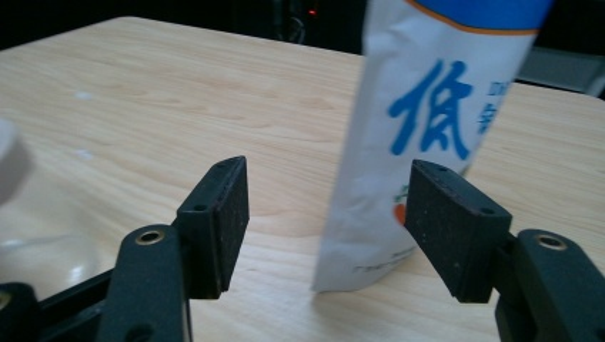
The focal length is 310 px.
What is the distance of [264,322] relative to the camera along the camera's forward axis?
166mm

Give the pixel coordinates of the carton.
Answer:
(428, 107)

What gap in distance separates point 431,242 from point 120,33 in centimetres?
61.8

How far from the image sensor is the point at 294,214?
22.4 cm

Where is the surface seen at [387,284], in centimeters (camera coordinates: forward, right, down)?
(18.4, 5.1, 6.8)

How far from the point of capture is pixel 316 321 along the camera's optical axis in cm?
16.7

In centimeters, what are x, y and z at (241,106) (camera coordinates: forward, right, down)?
(34.4, -6.7, -7.2)

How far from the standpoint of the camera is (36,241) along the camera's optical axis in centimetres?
20.3

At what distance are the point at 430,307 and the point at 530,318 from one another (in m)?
0.123

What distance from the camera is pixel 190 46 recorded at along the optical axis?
0.487m

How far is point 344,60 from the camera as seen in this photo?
449 millimetres

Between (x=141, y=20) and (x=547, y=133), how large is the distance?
0.667 metres

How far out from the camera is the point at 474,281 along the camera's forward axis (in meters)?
0.074

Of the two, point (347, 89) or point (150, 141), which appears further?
point (347, 89)

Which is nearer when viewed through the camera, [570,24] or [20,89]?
[20,89]

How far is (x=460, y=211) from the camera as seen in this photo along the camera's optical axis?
0.075m

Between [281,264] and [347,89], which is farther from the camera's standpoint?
[347,89]

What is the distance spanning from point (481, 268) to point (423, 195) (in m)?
0.026
